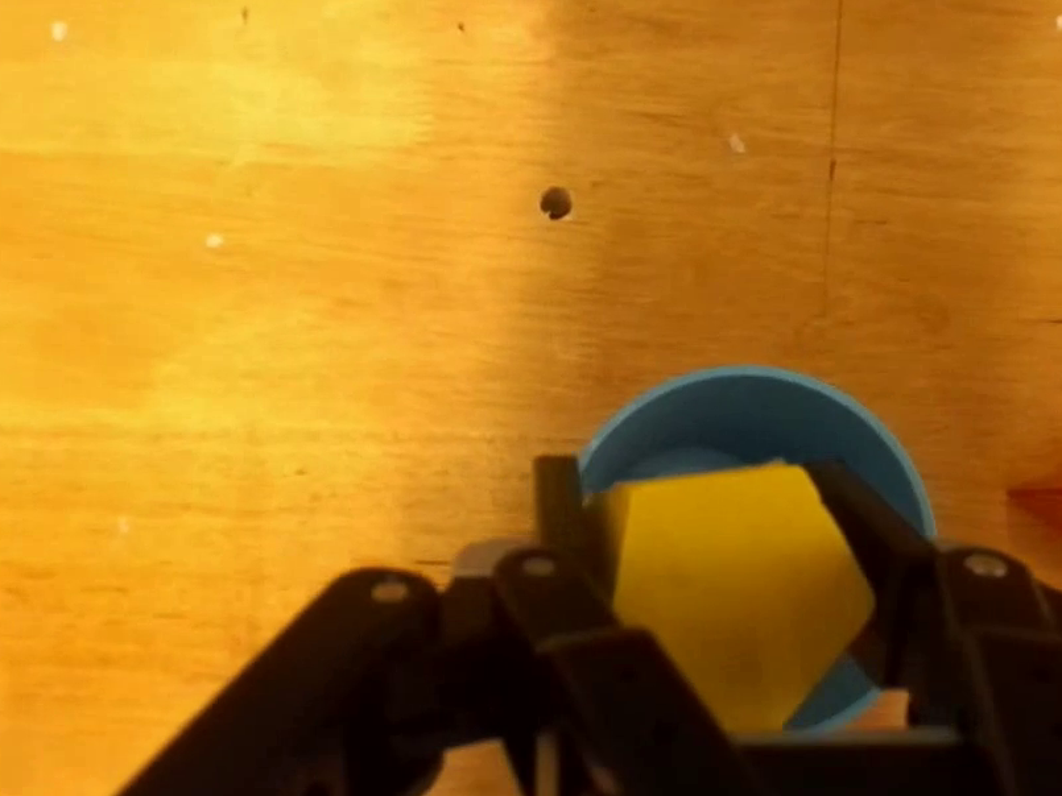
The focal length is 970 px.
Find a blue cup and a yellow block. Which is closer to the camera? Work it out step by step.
Blue cup: at (724, 418), depth ≈ 21.2 cm
Yellow block: at (743, 583), depth ≈ 13.9 cm
Comparison: 13.9 < 21.2
Closer to the camera: yellow block
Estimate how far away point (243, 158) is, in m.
0.292
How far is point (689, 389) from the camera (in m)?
0.191
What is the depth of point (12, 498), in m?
0.284
